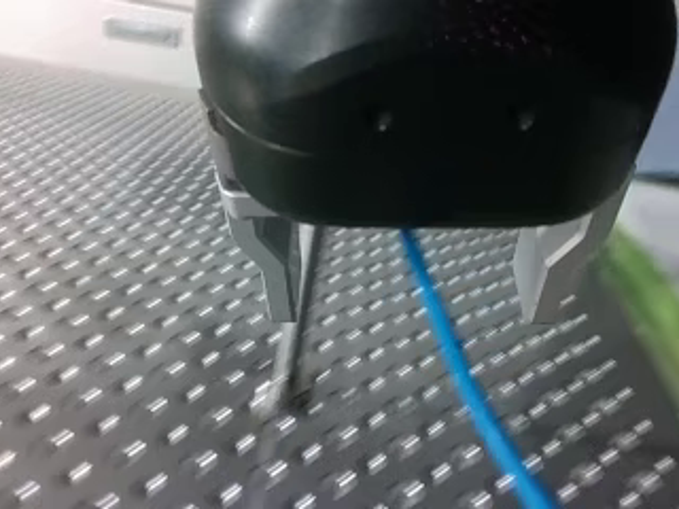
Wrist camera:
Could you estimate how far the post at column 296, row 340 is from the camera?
21.0 centimetres.
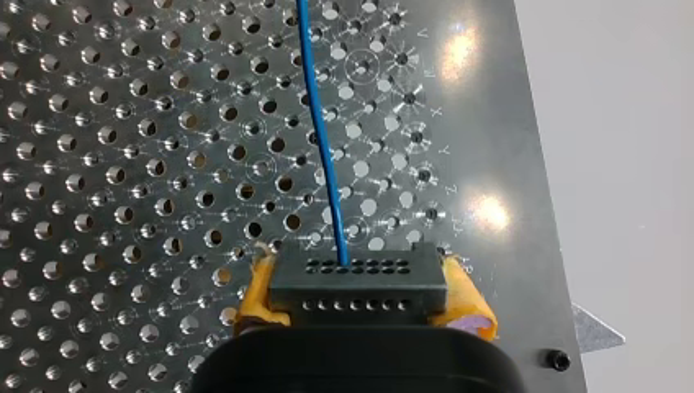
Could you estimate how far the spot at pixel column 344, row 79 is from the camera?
24.8 centimetres.
